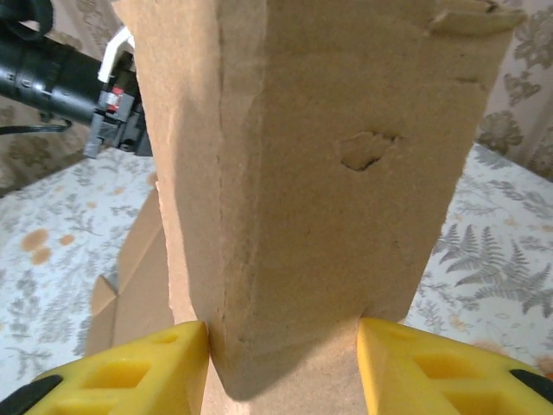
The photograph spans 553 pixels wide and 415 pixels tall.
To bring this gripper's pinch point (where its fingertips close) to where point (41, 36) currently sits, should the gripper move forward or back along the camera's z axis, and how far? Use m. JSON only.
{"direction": "forward", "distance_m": 0.161}

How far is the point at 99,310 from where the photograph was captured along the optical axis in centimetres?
40.3

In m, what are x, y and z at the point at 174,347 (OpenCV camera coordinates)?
(-0.023, 0.031, 0.074)

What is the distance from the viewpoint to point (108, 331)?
1.227ft

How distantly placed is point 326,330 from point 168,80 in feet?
0.230

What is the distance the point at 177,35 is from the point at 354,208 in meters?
0.048

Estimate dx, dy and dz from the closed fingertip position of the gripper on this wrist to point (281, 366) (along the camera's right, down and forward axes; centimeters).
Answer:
(-0.1, 0.5, -0.8)

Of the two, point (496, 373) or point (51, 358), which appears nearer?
point (496, 373)

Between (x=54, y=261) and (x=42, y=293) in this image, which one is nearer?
(x=42, y=293)

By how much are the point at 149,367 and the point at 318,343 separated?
0.134ft

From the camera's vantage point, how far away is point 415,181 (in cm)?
7.2

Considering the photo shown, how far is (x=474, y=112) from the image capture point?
0.226 feet

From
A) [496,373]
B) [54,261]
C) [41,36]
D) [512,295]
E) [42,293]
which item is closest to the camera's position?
[496,373]

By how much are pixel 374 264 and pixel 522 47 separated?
1.620ft

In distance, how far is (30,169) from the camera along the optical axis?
0.648m

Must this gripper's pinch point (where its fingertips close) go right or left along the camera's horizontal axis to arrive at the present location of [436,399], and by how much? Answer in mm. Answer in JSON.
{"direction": "right", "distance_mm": 25}

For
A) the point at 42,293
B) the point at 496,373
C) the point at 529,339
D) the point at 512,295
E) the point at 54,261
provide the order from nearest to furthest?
the point at 496,373 → the point at 529,339 → the point at 512,295 → the point at 42,293 → the point at 54,261

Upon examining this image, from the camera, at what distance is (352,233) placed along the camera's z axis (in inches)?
2.86

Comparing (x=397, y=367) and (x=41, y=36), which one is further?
(x=41, y=36)

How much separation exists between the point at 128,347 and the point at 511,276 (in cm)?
42.3

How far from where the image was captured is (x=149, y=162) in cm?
58.9

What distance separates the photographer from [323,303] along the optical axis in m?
0.080

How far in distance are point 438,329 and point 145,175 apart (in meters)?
0.484

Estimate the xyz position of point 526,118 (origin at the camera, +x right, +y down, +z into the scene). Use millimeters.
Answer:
(340, -122, 458)

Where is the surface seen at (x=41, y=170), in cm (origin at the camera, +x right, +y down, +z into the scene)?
(-47.2, -7.2, 66.1)

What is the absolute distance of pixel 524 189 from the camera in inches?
17.78

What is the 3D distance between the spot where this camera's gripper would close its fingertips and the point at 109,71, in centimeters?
26.1
